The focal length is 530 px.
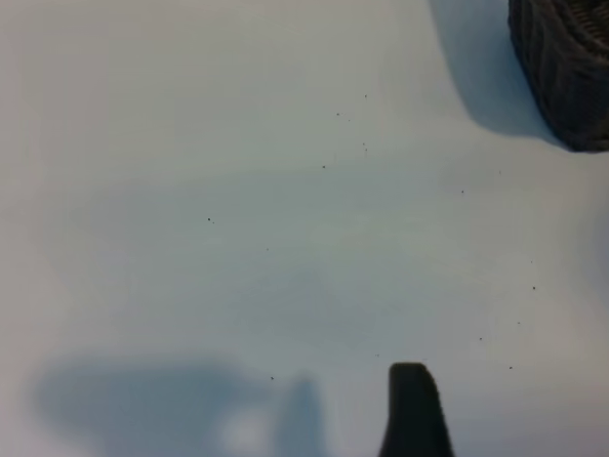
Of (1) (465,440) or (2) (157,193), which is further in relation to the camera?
(2) (157,193)

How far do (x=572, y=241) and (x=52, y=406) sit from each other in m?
0.387

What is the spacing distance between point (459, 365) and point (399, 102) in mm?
234

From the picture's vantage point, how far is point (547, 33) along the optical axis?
378mm

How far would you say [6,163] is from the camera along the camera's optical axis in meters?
0.448

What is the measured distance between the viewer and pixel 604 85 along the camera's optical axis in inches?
14.13

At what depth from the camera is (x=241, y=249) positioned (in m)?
0.405

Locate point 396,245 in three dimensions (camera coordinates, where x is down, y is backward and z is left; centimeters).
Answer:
(1.3, -40.4, -7.0)

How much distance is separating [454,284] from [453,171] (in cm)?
10.1

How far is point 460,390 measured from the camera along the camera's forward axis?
0.352 m

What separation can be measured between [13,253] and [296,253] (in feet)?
0.702

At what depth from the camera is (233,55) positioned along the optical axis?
1.654 feet

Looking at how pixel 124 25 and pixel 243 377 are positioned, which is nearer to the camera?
pixel 243 377

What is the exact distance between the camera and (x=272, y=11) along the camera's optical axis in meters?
0.532

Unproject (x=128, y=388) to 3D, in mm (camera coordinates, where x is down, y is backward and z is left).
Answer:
(107, -357, 117)

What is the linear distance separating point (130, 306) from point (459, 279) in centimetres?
24.0

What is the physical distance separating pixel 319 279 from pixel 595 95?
0.235 meters

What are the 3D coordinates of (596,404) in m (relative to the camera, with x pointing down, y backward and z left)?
(0.115, -0.347, -0.190)

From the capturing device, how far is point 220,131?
461mm

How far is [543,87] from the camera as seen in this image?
427mm
